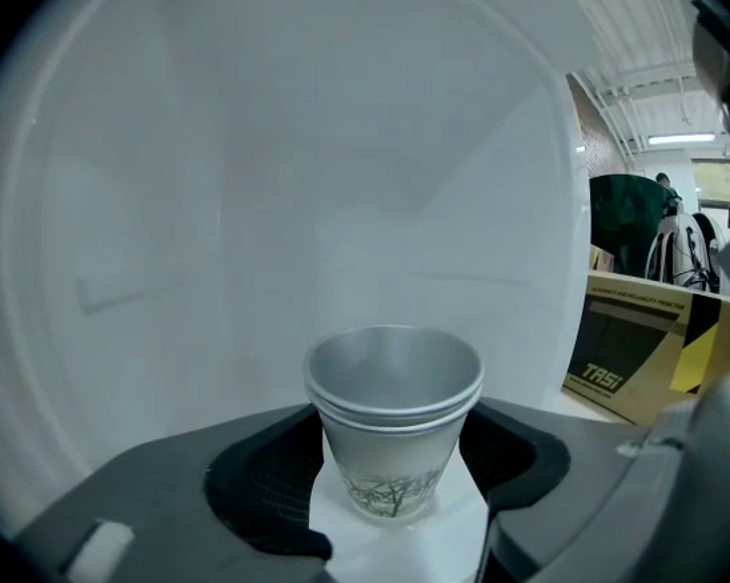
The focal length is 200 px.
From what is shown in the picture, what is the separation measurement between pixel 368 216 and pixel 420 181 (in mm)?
62

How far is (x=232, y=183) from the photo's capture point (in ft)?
0.598

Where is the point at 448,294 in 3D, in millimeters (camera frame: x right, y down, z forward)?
(85, 3, 195)

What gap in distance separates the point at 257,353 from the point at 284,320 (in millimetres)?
56

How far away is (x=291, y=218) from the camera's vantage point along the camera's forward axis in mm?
188

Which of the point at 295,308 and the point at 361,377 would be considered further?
the point at 295,308

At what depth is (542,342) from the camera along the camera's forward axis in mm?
201

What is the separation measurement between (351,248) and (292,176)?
9.4cm

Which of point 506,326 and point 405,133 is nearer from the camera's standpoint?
point 405,133

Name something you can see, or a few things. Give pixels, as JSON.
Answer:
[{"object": "cup", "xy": [396, 411]}]

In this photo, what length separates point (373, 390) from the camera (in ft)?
0.307

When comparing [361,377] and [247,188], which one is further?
[247,188]

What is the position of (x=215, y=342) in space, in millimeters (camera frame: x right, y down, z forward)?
(-183, 61, 212)

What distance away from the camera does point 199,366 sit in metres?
0.220

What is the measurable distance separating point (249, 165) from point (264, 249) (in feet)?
0.304

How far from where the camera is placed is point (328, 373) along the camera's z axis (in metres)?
0.083

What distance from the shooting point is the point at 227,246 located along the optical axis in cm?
19.4

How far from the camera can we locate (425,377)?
0.089 m
